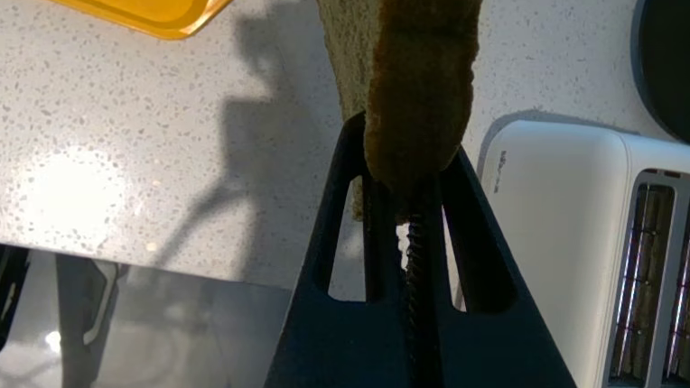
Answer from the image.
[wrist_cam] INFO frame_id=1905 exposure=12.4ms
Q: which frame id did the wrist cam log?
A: frame 1905
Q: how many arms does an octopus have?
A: eight arms
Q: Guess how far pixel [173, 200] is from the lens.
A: Maybe 43.1cm.
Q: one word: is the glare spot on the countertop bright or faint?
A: Bright
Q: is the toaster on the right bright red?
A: no, it's white
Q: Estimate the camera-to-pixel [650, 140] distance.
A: Pixel [650, 140] sits about 36.0cm away.
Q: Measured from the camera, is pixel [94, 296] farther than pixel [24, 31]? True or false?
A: True.
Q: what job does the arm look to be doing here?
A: handling slices of bread
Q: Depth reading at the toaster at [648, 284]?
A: Looks like 36.8cm.
